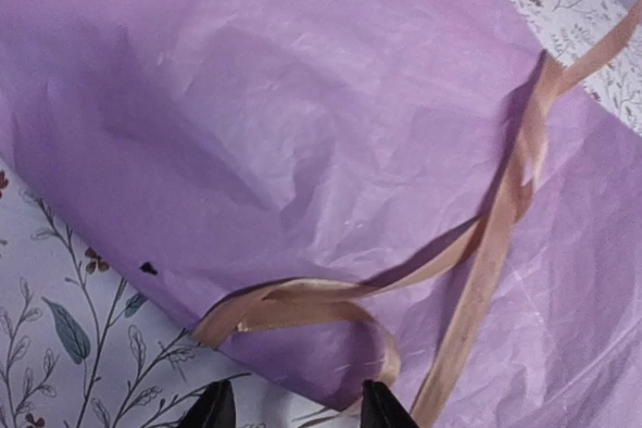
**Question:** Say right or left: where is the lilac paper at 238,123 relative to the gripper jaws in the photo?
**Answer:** left

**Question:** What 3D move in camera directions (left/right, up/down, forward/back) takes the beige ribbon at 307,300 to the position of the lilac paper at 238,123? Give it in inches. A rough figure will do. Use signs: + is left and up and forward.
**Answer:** 1, 2, 0

